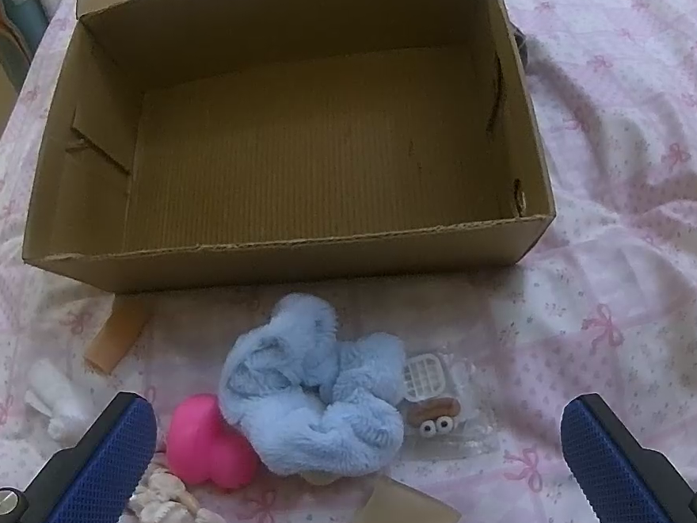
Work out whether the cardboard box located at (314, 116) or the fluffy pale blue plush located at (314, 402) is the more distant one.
cardboard box
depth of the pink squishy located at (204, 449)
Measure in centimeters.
21.1
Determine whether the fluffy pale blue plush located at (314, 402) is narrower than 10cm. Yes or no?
yes
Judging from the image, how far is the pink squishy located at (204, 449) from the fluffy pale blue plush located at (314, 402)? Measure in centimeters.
5.9
